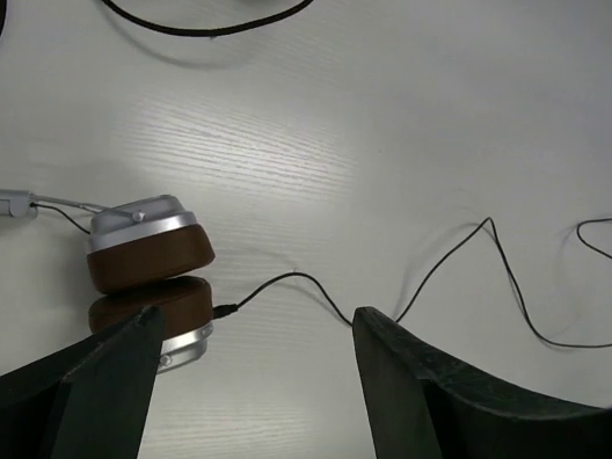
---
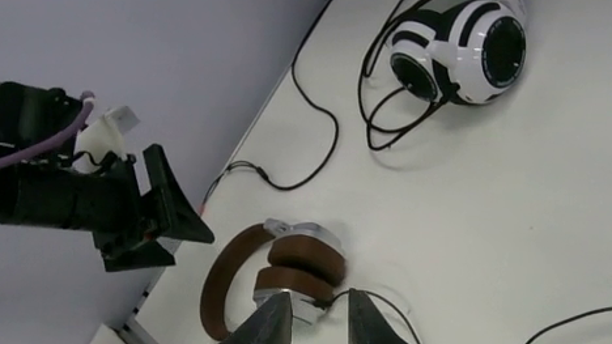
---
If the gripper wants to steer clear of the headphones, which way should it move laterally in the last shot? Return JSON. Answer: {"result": "left"}
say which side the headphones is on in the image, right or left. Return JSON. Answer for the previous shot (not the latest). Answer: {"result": "left"}
